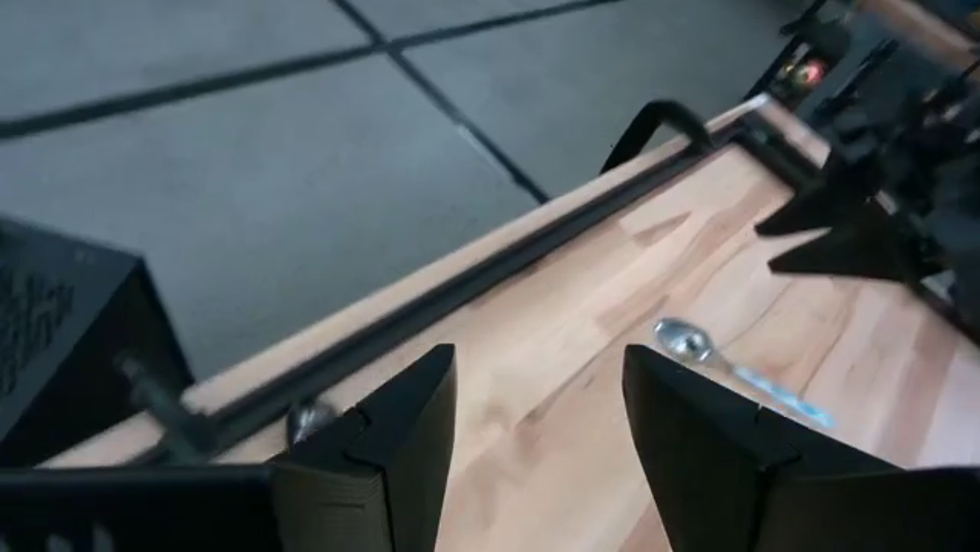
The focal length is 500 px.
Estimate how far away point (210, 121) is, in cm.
150.1
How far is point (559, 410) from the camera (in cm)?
36.9
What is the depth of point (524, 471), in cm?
33.4
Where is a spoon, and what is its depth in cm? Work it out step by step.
Position in the image: (685, 342)
Opposite edges: (656, 328), (830, 415)
Apparent span = sqrt((830 - 656)**2 + (415 - 328)**2) = 195 px
True span ~ 18.2 cm
Distance = focal length * true span / apparent span = 500 * 18.2 / 195 = 46.7 cm
